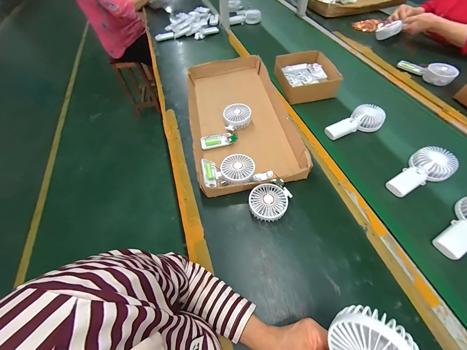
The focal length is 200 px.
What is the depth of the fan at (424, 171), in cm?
49.5
